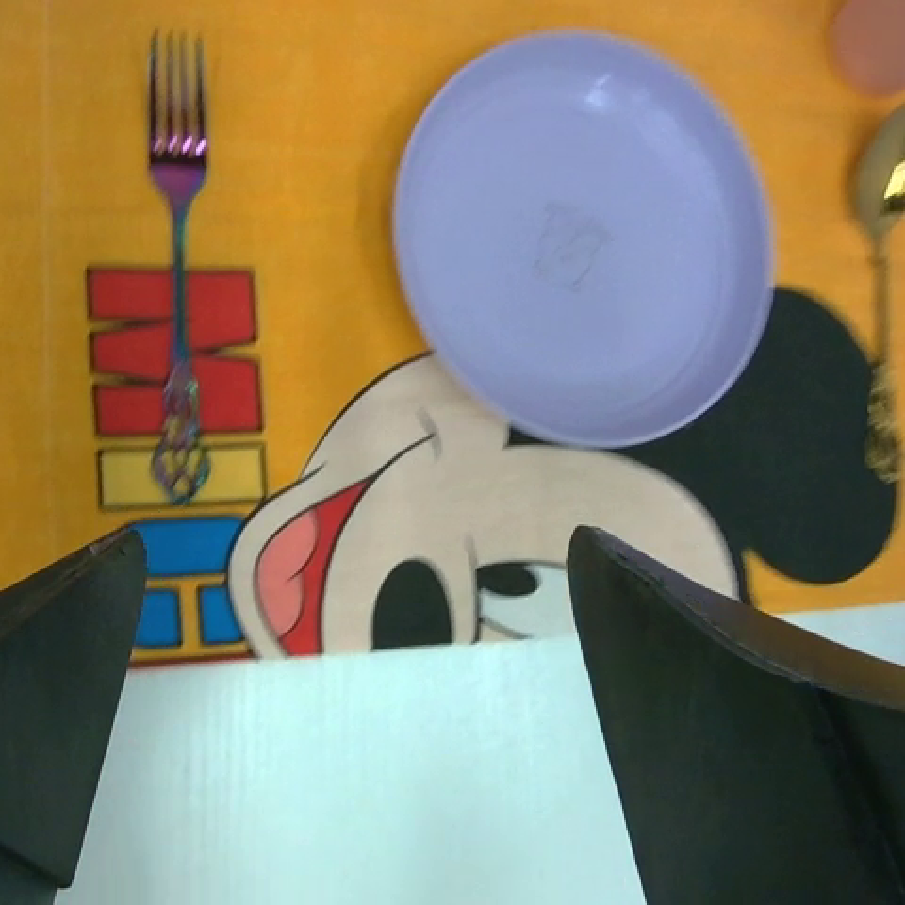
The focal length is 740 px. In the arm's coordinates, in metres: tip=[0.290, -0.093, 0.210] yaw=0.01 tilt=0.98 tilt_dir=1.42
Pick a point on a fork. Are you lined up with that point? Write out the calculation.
Fork: pixel (178, 108)
Where the gripper would land, going straight down: (264, 533)
Gap right in the image ~ -0.042 m
Gap up in the image ~ 0.193 m
Image right, in the arm's axes = (cos(yaw), sin(yaw)) = (cos(0.01), sin(0.01)) = (1.000, 0.010)
Image up, in the arm's axes = (-sin(yaw), cos(yaw)) = (-0.010, 1.000)
Move = gap right * image right + gap up * image up = -0.042 * (1.000, 0.010) + 0.193 * (-0.010, 1.000) = (-0.044, 0.193) m
Goal = tip + move = (0.290, -0.093) + (-0.044, 0.193) = (0.246, 0.100) m
Distance to move = sqrt((-0.044)**2 + 0.193**2) = 0.198 m
Lined up (within 0.02 m)? 0.198 >= 0.02, so no
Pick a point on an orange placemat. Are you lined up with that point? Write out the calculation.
Orange placemat: pixel (51, 240)
Where the gripper would land, going straight down: (264, 533)
Gap right in the image ~ -0.095 m
Gap up in the image ~ 0.129 m
Image right, in the arm's axes = (cos(yaw), sin(yaw)) = (cos(0.01), sin(0.01)) = (1.000, 0.010)
Image up, in the arm's axes = (-sin(yaw), cos(yaw)) = (-0.010, 1.000)
Move = gap right * image right + gap up * image up = -0.095 * (1.000, 0.010) + 0.129 * (-0.010, 1.000) = (-0.096, 0.128) m
Goal = tip + move = (0.290, -0.093) + (-0.096, 0.128) = (0.194, 0.035) m
Distance to move = sqrt((-0.096)**2 + 0.128**2) = 0.160 m
Lined up (within 0.02 m)? 0.160 >= 0.02, so no
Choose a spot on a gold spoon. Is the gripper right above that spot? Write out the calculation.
Gold spoon: pixel (890, 174)
Where the gripper would land, going straight down: (264, 533)
Gap right in the image ~ 0.334 m
Gap up in the image ~ 0.191 m
Image right, in the arm's axes = (cos(yaw), sin(yaw)) = (cos(0.01), sin(0.01)) = (1.000, 0.010)
Image up, in the arm's axes = (-sin(yaw), cos(yaw)) = (-0.010, 1.000)
Move = gap right * image right + gap up * image up = 0.334 * (1.000, 0.010) + 0.191 * (-0.010, 1.000) = (0.332, 0.194) m
Goal = tip + move = (0.290, -0.093) + (0.332, 0.194) = (0.622, 0.101) m
Distance to move = sqrt(0.332**2 + 0.194**2) = 0.385 m
Lined up (within 0.02 m)? 0.385 >= 0.02, so no
